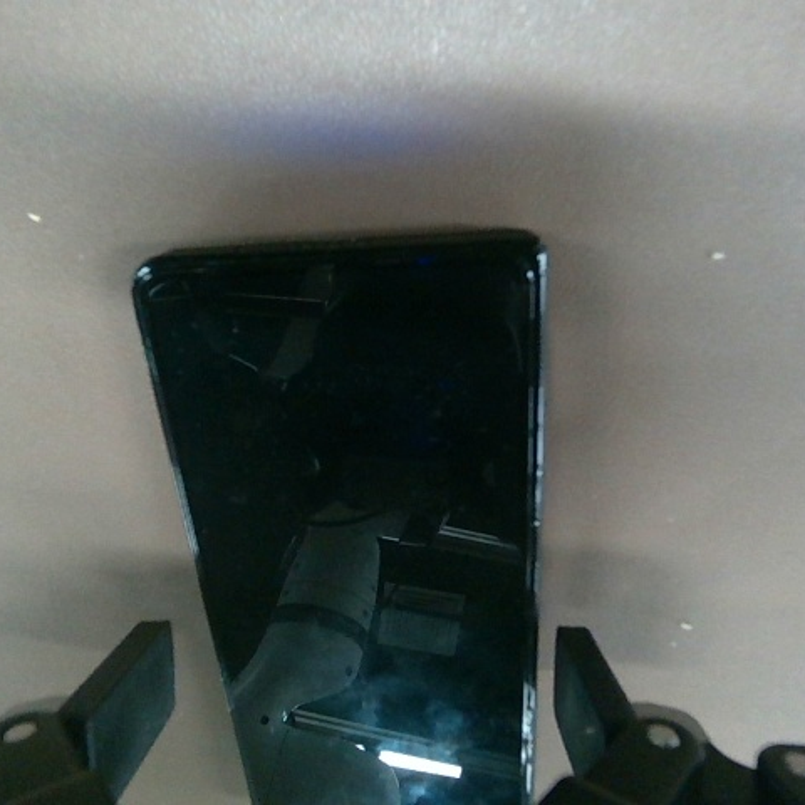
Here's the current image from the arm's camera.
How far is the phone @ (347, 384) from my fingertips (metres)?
Approximately 0.079 m.

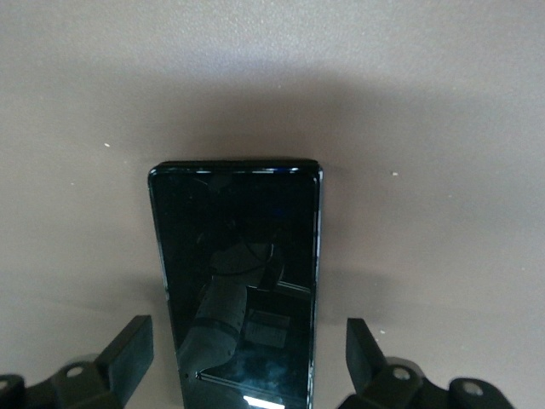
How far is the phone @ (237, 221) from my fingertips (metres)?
Approximately 0.058 m.

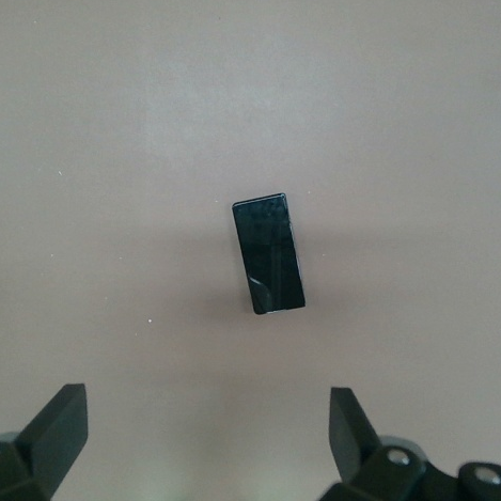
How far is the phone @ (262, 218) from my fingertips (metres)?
Approximately 0.397 m.

